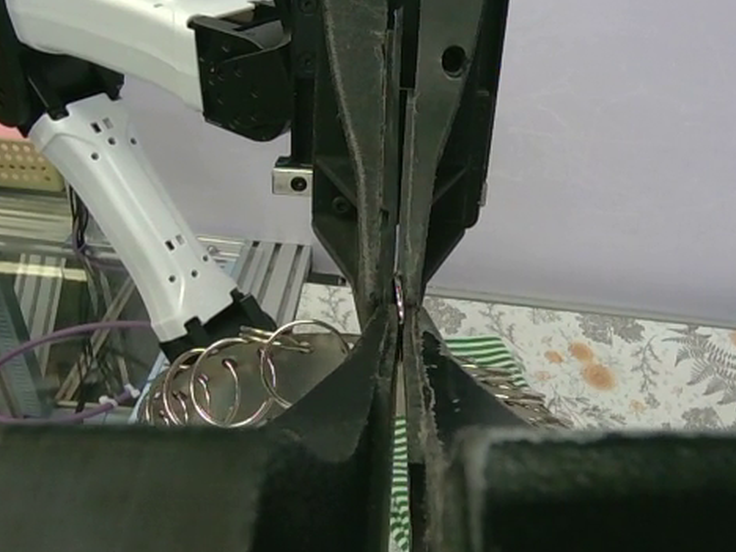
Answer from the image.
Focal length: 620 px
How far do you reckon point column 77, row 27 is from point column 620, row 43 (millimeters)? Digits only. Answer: 537
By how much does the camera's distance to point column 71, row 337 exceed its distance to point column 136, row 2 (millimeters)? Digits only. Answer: 332
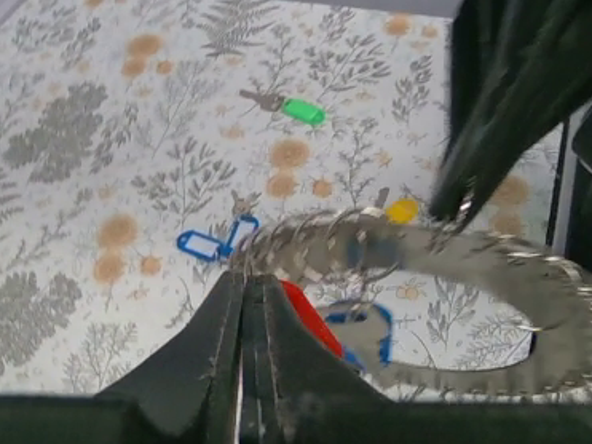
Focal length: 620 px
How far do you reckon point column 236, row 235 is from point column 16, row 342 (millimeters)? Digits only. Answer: 210
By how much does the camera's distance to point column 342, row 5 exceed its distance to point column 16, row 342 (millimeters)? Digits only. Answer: 290
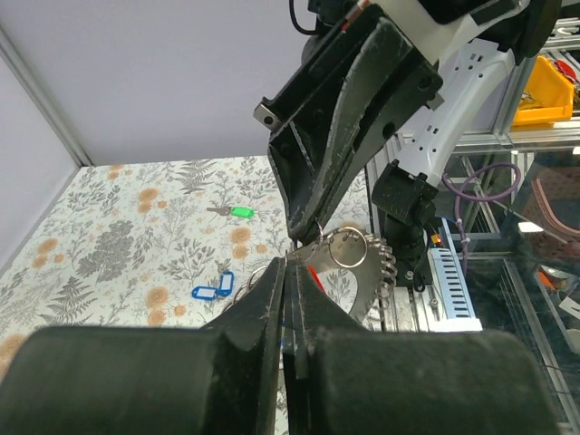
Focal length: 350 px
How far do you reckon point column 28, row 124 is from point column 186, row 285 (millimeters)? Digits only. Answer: 553
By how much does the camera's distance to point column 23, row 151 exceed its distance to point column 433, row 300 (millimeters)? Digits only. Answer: 238
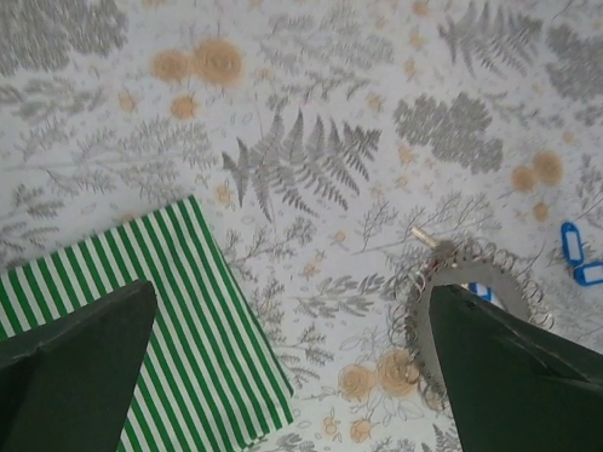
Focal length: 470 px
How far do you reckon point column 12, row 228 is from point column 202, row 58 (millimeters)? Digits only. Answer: 207
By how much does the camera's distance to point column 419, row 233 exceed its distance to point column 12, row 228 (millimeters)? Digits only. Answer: 105
